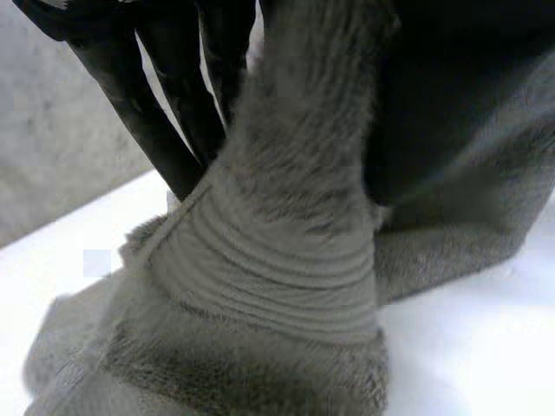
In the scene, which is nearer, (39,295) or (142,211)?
(39,295)

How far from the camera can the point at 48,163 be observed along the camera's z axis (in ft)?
1.811

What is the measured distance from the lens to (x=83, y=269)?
0.435m

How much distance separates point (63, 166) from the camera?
1.863ft

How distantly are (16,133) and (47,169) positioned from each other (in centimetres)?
6.5

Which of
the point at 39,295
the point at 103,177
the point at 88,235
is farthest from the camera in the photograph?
the point at 103,177

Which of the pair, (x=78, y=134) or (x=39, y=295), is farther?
(x=78, y=134)

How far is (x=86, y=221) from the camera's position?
0.544m

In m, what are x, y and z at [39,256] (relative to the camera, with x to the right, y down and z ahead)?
(-0.342, 0.065, 0.483)

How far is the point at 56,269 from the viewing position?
44.8 cm

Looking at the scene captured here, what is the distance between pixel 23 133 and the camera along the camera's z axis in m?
0.525

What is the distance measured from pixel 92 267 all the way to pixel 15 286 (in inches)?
4.02

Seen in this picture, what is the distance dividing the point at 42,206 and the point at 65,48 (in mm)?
261

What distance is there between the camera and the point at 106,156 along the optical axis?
0.612 meters

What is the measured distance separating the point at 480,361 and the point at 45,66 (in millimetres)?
669

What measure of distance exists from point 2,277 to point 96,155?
0.797 feet

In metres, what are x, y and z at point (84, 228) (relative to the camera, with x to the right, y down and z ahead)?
(-0.301, 0.027, 0.526)

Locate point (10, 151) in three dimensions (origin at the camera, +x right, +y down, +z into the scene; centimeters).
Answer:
(-41.0, -9.2, 51.7)

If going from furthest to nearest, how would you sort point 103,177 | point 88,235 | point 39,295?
point 103,177, point 88,235, point 39,295

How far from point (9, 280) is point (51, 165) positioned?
0.199 meters

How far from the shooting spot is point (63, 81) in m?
0.551

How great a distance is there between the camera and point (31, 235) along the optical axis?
1.776 feet
